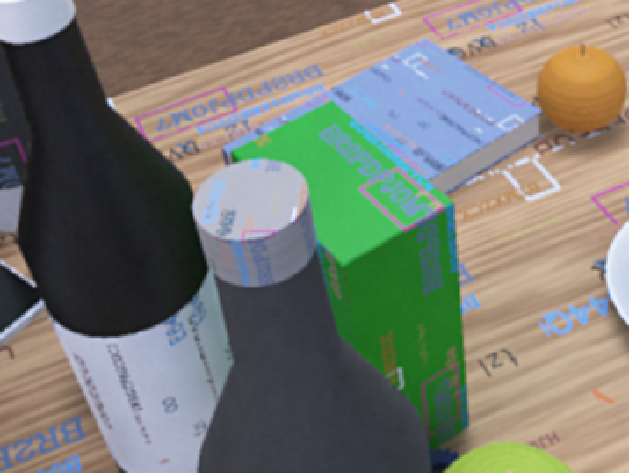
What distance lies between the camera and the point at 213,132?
30.74 inches

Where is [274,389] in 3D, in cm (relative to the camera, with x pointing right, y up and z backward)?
(-1.1, -4.3, -30.2)

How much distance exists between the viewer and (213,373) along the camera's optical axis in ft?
1.611

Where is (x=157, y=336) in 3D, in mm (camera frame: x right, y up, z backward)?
(-67, -42, -454)

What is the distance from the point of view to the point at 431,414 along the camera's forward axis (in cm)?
54.3

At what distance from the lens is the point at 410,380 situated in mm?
515

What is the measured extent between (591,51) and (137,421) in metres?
0.395

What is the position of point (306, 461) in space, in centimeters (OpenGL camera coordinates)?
(-0.2, -6.5, -31.2)

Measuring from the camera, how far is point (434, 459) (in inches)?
21.74

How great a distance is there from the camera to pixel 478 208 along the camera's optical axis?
68.7 cm

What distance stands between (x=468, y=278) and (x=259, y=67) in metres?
0.280

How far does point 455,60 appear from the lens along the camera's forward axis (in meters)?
0.766

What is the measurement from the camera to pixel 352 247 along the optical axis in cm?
44.6

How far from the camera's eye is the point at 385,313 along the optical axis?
0.474 meters
